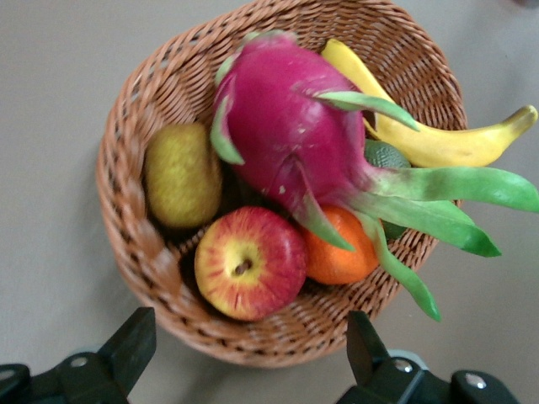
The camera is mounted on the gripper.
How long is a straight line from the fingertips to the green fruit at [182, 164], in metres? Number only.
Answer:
0.101
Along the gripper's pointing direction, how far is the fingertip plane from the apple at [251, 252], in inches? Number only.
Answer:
1.5
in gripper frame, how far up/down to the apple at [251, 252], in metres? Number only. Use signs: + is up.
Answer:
0.030
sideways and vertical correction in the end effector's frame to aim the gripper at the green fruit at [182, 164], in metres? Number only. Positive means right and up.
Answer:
[-0.043, 0.084]
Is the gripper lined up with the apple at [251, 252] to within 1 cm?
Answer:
Nope.
